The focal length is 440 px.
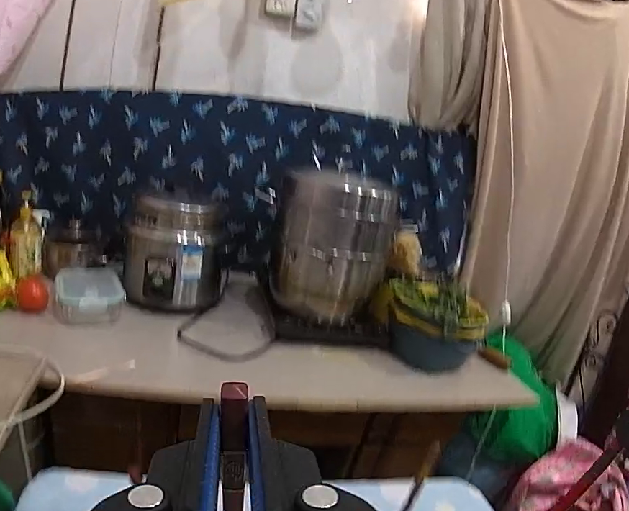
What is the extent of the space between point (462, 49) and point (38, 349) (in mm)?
1405

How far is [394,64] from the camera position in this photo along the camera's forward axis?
1364 millimetres

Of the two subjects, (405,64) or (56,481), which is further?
(405,64)

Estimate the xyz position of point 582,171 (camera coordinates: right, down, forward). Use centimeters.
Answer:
(90.0, -29.0, 125.8)

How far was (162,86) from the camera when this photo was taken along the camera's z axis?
3.902 ft

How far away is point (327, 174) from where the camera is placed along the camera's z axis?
0.949 meters

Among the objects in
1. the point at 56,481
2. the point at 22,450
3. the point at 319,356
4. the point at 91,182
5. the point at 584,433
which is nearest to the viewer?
the point at 56,481

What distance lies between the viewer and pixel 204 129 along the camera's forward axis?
3.773 feet

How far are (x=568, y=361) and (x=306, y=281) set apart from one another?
3.462 feet

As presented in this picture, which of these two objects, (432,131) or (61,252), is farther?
(432,131)

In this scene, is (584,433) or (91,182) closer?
(91,182)

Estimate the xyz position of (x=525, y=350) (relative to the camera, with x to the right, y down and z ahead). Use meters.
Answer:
(0.724, 0.299, 1.356)

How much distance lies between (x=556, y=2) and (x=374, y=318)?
1.189 metres

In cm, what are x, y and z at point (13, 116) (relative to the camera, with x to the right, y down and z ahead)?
(-82.8, -42.3, 100.0)

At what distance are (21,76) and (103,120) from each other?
0.342 metres

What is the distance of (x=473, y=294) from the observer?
1.326 meters

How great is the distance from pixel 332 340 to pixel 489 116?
817mm

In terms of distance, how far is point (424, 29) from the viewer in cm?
130.5

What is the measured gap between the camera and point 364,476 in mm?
1035

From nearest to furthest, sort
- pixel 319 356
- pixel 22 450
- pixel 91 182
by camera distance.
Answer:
pixel 22 450, pixel 319 356, pixel 91 182

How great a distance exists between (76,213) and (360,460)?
1.042 meters

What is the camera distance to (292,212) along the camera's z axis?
959mm

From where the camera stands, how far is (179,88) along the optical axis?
1205 millimetres
